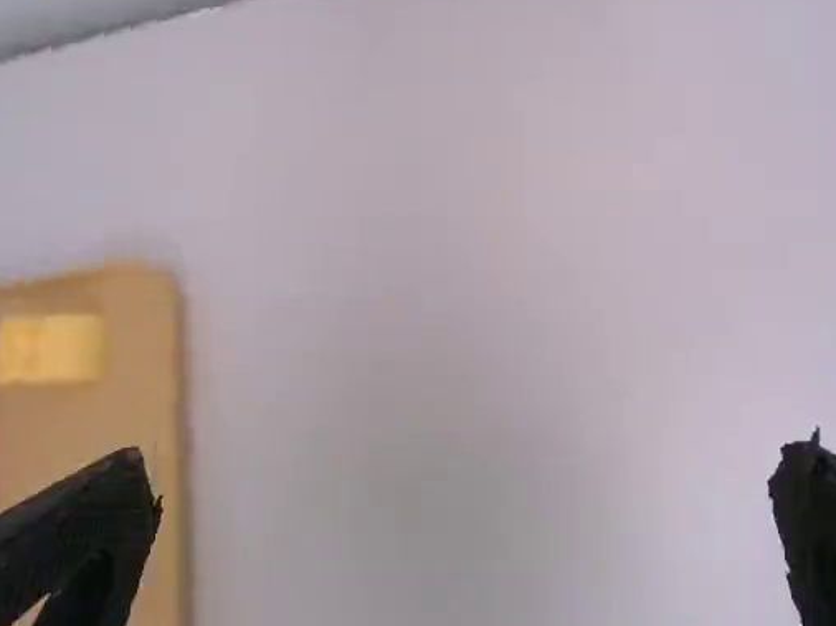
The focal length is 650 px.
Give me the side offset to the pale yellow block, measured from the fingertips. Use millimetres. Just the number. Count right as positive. -205
